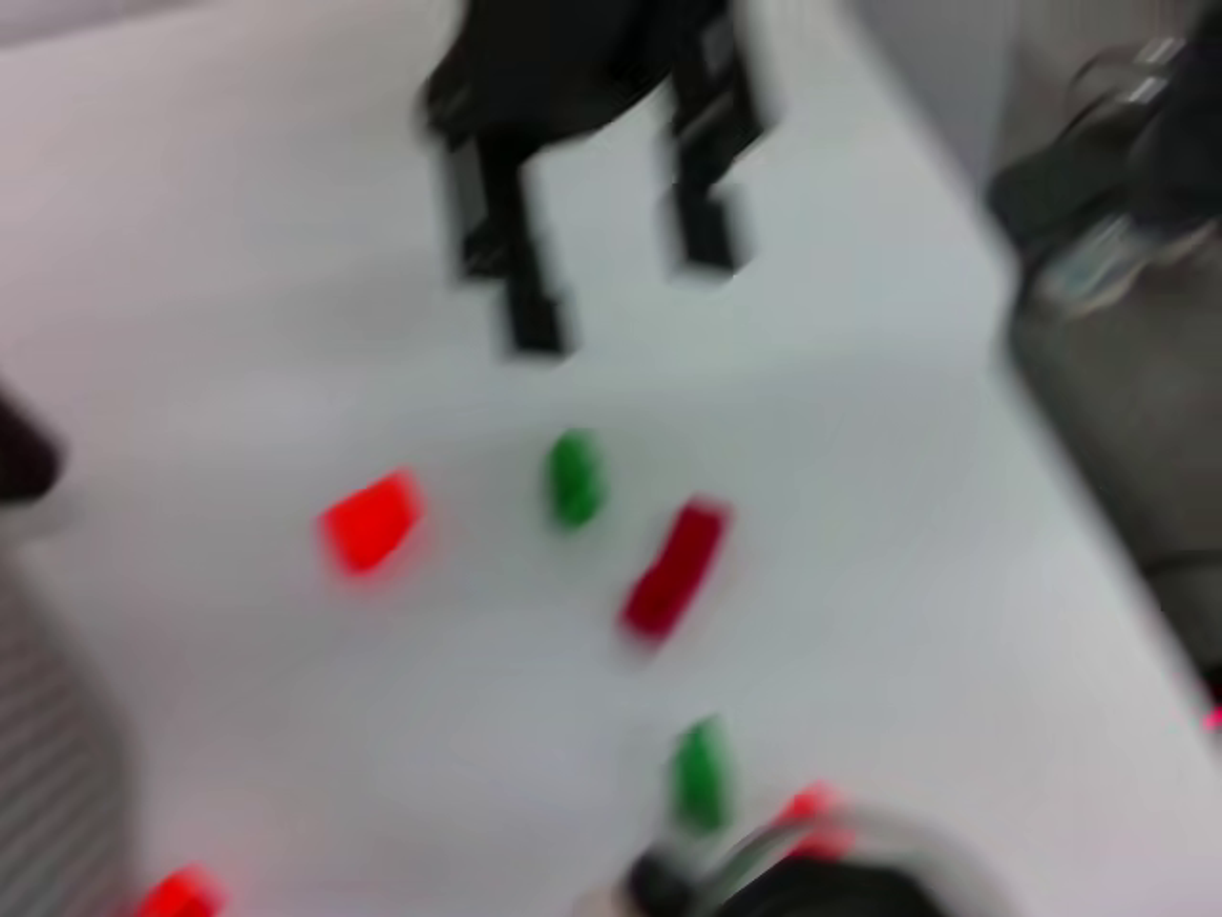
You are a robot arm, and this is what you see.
Once the picture is given a quarter turn to the right, is the green block near 701,807 positioned lower or higher than the small red block near 371,524? -> lower
Which side of the frame, left or right, would you cut away to lose the small red block near 371,524 while keeping the green block near 701,807? -> left
